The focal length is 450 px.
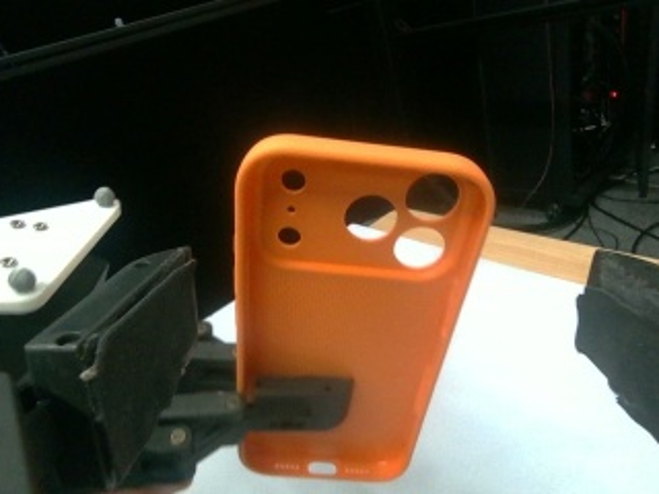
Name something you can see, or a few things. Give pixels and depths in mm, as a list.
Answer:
- case (359, 299): 155 mm

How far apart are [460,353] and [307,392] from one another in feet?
0.862

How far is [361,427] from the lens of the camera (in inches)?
7.44

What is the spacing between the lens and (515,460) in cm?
29.9

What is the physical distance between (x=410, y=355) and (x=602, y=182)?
1850mm

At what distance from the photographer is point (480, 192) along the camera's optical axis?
0.130 m

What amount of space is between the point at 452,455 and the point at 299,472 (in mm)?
160

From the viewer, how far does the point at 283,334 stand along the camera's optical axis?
164 mm

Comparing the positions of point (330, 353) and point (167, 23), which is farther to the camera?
point (167, 23)

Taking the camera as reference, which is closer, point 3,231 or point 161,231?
point 3,231

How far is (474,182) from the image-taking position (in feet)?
0.422

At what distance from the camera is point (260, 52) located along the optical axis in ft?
3.854

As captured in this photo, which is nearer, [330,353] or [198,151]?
[330,353]

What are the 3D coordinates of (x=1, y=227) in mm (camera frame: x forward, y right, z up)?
(144, -105, 6)

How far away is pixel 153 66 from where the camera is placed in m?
1.016

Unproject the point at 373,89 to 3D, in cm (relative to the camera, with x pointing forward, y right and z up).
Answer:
(143.5, 14.3, 50.8)

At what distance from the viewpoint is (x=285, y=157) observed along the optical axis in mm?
128

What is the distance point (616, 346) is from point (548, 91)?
1492mm
